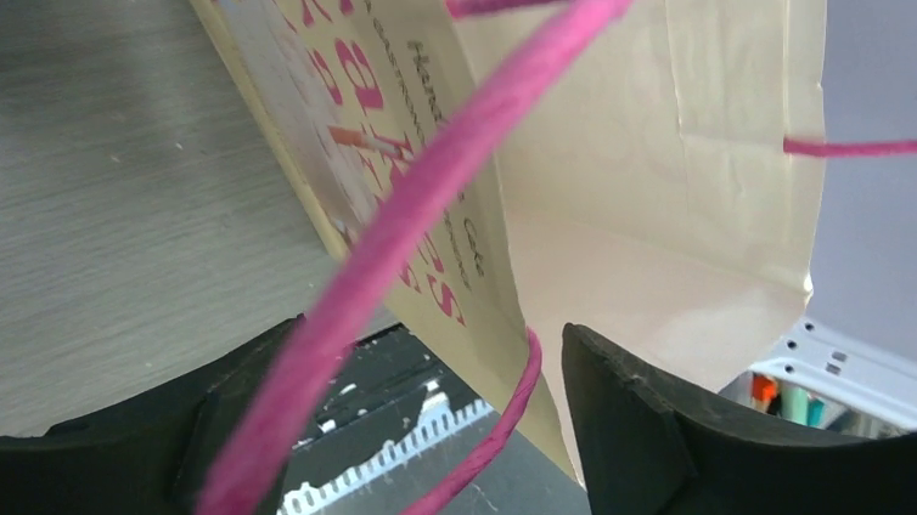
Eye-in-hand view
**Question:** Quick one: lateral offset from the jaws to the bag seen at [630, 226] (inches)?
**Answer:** Just about 3.5 inches right.

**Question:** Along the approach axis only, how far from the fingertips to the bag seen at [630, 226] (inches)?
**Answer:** 3.4 inches more.

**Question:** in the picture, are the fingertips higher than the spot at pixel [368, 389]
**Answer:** Yes.

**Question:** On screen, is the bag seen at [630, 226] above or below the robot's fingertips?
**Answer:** In the photo, the bag seen at [630, 226] is above the robot's fingertips.

